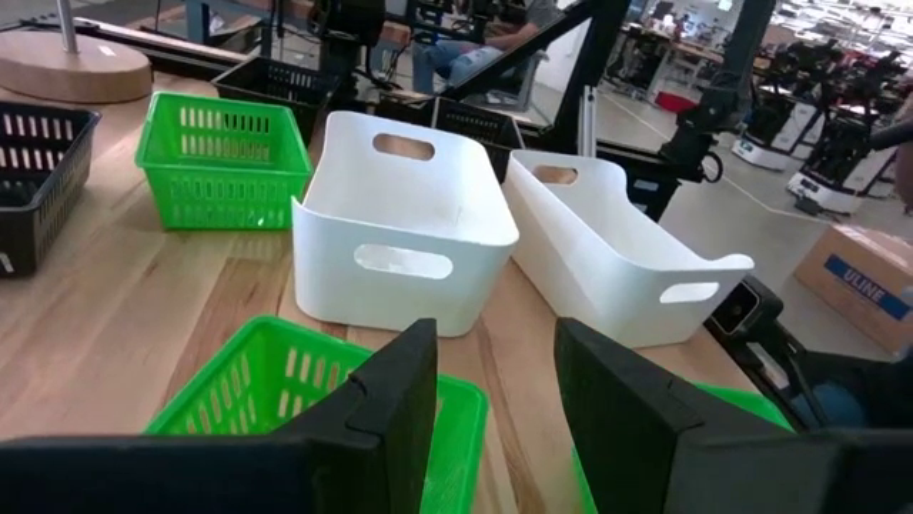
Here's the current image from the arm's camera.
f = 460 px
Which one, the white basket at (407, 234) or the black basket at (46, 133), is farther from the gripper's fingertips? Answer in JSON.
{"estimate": "black basket"}
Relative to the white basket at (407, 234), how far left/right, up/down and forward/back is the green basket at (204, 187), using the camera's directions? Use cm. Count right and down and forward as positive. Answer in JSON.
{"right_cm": -14.8, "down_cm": -3.6, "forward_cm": 6.0}
